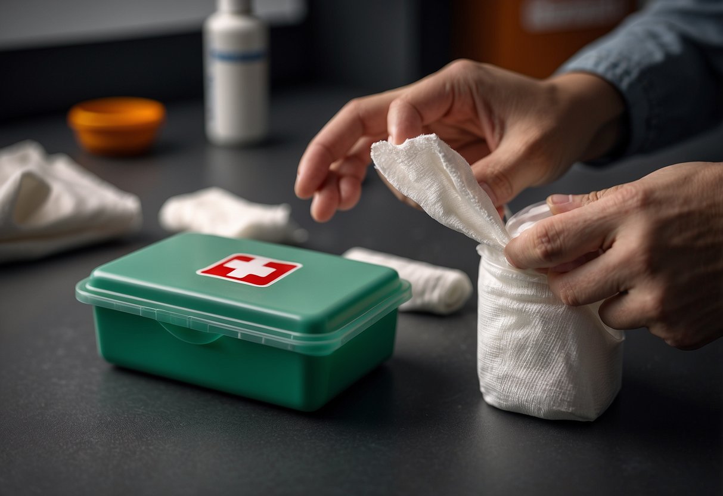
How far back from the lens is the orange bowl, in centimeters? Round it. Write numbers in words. One hundred three centimetres
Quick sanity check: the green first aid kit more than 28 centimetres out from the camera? Yes
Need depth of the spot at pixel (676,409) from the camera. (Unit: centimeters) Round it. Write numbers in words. Sixty-three centimetres
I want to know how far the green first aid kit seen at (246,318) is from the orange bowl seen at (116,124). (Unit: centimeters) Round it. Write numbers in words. Forty-seven centimetres
